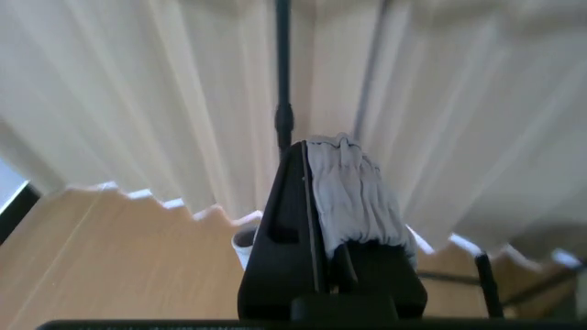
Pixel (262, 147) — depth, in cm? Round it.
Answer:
95
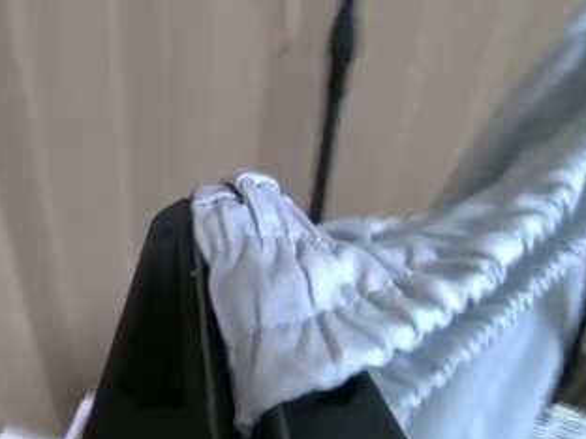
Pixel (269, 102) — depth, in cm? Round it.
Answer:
101
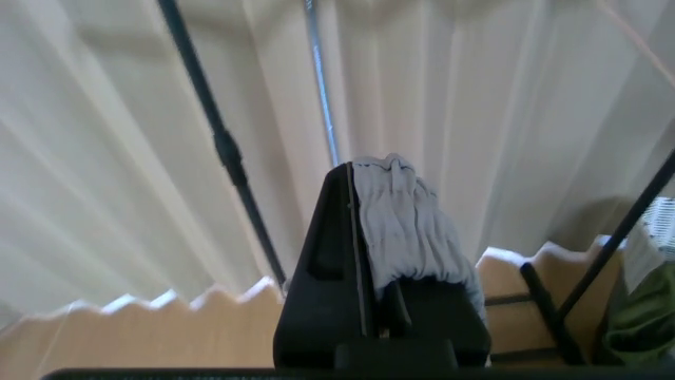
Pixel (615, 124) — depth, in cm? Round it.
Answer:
80
